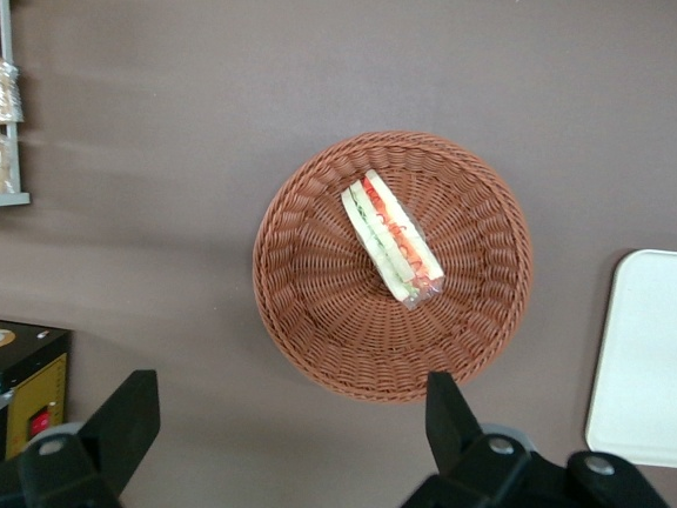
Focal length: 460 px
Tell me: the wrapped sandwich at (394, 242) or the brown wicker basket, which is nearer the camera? wrapped sandwich
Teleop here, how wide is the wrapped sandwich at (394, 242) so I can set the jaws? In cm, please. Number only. 5.2
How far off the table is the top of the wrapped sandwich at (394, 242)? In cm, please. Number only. 13.8
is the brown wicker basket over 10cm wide yes
